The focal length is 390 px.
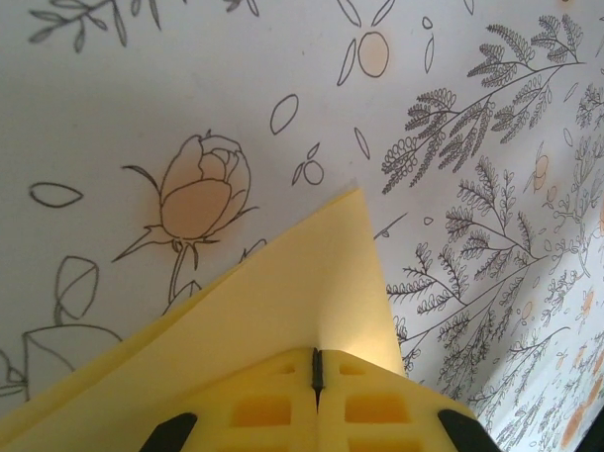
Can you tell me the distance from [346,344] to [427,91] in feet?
0.22

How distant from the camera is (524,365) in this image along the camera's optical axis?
0.630ft

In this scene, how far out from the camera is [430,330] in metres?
0.13

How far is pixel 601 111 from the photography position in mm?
165

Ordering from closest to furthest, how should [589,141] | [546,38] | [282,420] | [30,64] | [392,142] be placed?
[30,64] < [282,420] < [392,142] < [546,38] < [589,141]

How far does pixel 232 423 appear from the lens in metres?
0.07

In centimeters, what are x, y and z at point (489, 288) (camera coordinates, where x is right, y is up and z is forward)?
(7.1, -2.4, 14.4)

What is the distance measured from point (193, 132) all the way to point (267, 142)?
1.4cm

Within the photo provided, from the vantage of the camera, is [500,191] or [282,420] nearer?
[282,420]

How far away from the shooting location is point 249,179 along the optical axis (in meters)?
0.07

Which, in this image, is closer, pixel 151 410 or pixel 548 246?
pixel 151 410

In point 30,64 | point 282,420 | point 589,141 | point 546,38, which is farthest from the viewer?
point 589,141

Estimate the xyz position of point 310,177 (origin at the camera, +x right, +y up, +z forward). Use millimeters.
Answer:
(2, 10, 80)

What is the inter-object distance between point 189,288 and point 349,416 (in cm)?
3.8

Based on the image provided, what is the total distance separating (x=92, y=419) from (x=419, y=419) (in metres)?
0.06

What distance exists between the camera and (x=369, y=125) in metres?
0.09

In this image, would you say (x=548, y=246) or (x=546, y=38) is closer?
(x=546, y=38)

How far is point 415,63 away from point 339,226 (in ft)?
0.14

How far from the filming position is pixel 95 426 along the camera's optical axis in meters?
0.07

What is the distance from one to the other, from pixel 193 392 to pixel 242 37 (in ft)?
0.22

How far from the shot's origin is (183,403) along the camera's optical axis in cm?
7.1

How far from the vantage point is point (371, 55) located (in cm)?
8.1

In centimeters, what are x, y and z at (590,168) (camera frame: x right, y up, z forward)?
(13.5, 2.7, 17.6)
